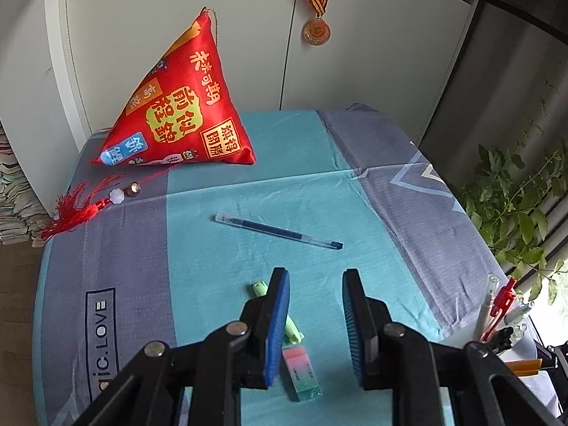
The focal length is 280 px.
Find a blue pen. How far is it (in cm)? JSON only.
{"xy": [219, 217], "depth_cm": 29.2}
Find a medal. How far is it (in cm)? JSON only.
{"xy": [316, 31], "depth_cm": 52.9}
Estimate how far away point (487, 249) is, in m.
0.336
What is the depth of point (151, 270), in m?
0.234
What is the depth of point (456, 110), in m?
0.824
